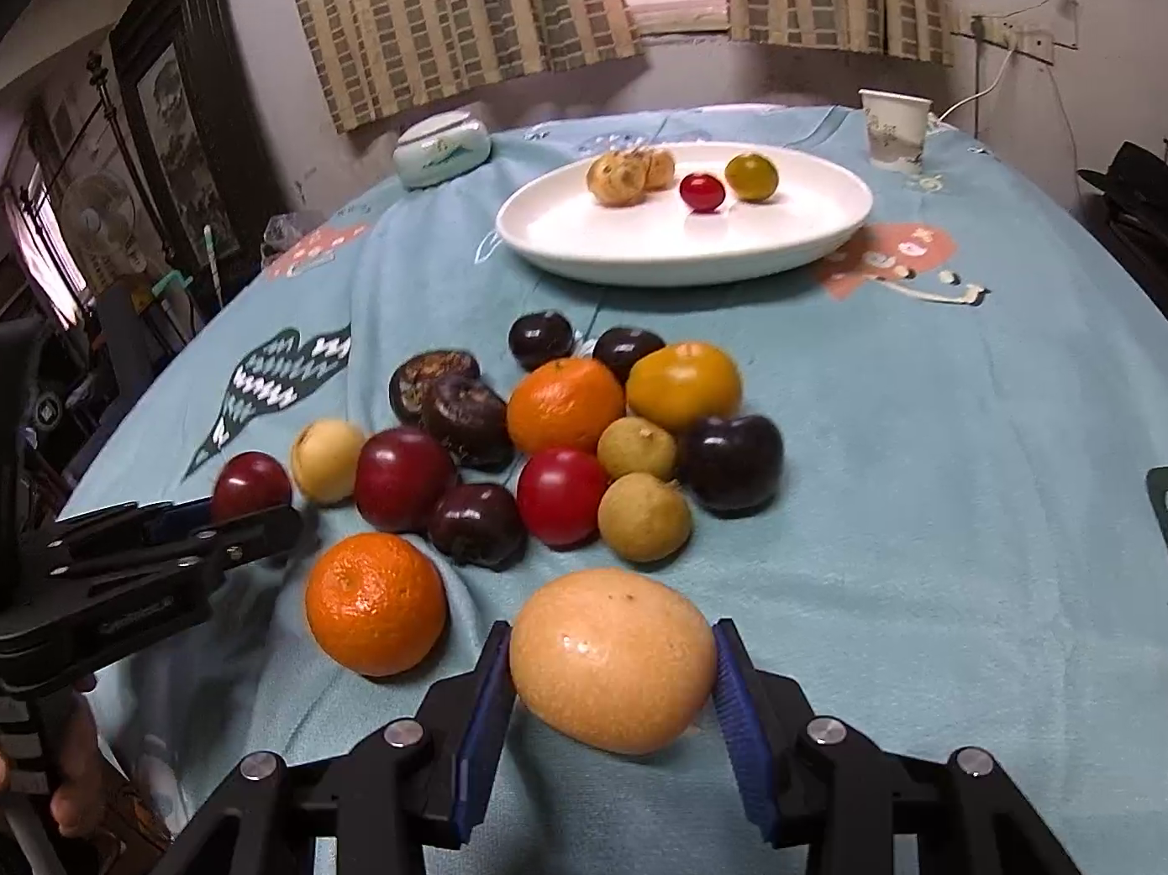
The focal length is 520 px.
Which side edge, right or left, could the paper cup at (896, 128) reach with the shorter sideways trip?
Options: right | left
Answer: right
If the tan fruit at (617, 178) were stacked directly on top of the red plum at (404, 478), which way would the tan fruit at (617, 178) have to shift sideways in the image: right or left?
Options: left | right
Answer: left
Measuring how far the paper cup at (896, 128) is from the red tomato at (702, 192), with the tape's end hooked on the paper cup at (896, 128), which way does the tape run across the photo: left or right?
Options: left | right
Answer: left
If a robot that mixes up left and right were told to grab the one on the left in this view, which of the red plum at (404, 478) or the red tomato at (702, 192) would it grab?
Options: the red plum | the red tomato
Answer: the red tomato
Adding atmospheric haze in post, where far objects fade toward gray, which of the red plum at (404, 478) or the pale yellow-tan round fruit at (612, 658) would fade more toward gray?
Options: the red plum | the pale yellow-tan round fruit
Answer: the red plum
